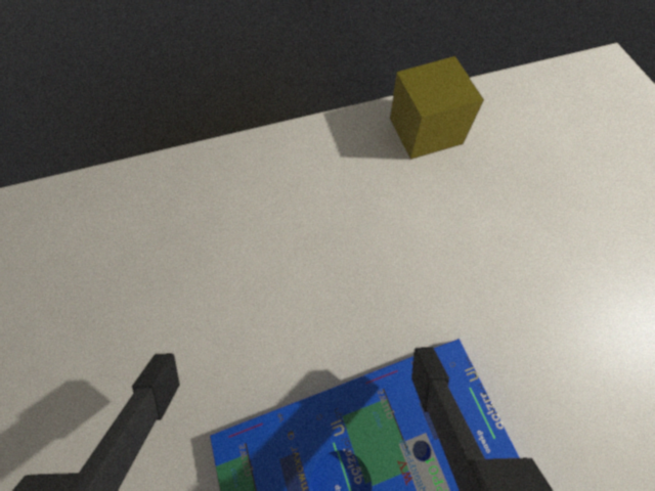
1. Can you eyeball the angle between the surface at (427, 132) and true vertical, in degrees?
About 0°.
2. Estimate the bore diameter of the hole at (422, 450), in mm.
About 8 mm.
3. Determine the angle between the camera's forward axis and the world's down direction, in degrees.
About 23°.
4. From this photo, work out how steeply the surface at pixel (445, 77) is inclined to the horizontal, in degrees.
About 0°.
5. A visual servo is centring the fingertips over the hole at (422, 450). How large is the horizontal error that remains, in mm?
About 64 mm.
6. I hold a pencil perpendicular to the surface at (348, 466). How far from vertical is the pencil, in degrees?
About 0°.
